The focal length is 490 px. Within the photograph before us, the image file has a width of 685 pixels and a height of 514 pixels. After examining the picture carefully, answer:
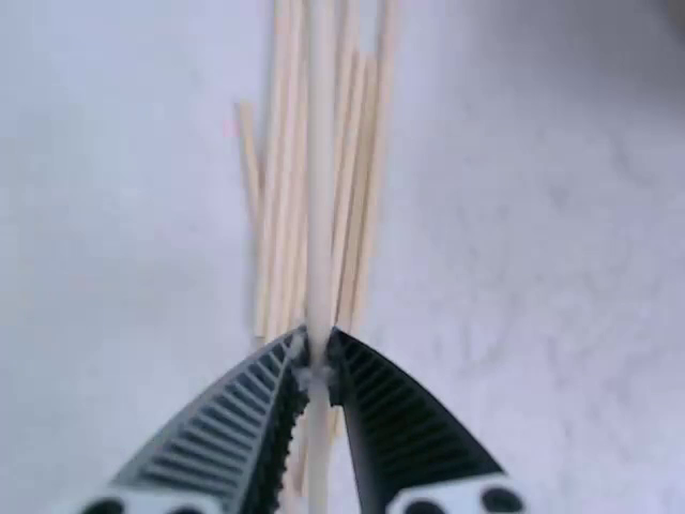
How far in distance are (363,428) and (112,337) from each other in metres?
0.17

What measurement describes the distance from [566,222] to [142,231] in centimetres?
18.0

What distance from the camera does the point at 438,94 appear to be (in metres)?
0.19

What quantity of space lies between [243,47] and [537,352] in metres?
0.18

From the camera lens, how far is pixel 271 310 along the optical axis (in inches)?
8.41

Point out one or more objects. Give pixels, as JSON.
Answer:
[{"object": "single chopstick", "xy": [321, 182]}]

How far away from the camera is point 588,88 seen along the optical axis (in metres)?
0.18

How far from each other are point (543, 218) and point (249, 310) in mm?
131

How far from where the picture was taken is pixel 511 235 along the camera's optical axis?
0.663 feet

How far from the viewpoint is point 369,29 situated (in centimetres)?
18.7

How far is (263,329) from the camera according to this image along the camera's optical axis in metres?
0.22

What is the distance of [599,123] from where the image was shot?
7.42 inches

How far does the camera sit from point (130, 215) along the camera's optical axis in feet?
0.70

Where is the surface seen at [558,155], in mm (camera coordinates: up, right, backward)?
(38, 89, -193)

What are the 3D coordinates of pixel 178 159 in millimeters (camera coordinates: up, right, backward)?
(39, -65, -203)
